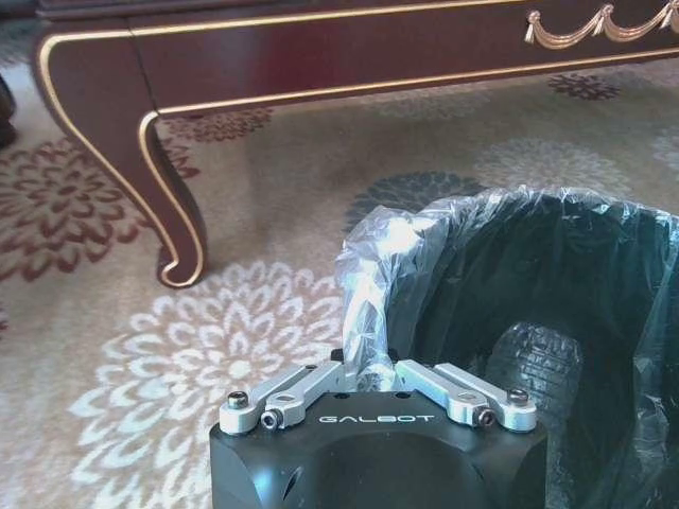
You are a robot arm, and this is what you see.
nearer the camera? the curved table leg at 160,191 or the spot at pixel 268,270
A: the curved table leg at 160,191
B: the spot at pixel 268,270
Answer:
A
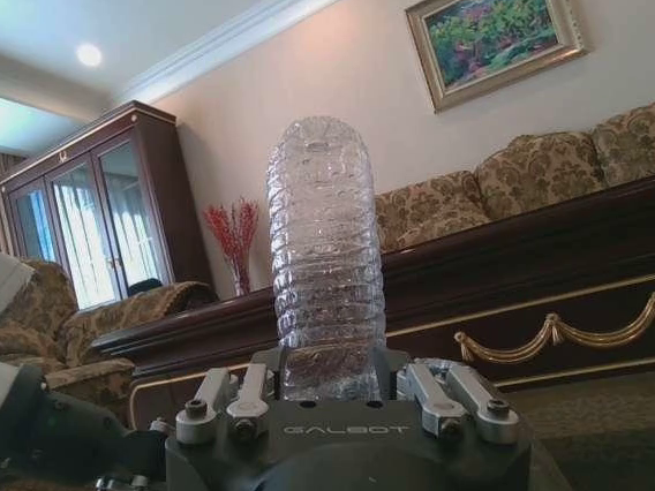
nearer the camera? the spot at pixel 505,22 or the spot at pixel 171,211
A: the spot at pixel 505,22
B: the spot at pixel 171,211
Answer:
A
